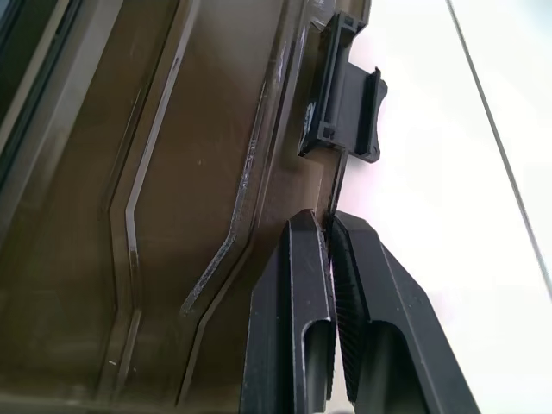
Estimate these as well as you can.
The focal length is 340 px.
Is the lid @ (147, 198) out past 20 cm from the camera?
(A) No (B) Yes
A

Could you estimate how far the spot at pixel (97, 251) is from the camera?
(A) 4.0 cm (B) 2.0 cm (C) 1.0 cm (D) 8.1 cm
D

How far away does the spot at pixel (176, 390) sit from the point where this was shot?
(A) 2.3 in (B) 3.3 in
B

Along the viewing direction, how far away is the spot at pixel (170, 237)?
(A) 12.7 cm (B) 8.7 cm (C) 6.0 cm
B

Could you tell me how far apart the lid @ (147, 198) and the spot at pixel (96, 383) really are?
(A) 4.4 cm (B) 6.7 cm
A

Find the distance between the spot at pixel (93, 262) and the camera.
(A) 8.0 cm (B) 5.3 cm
A

